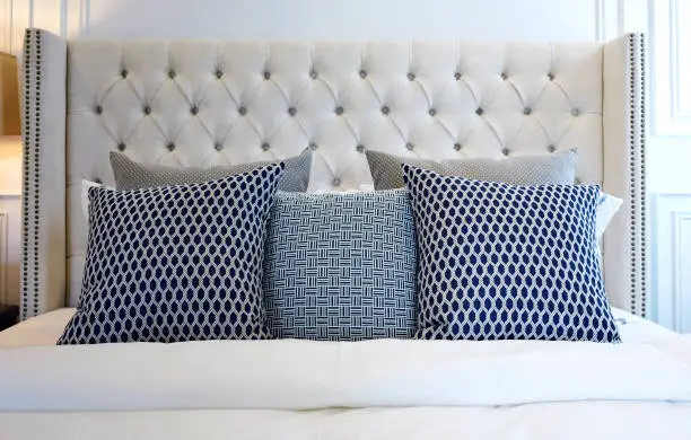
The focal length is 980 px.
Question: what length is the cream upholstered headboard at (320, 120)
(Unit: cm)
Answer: I'd say 180.2 centimetres.

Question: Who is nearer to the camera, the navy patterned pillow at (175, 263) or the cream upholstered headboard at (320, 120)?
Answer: The nearer one is the navy patterned pillow.

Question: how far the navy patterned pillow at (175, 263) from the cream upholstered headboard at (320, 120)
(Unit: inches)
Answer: My estimate is 34.6 inches.

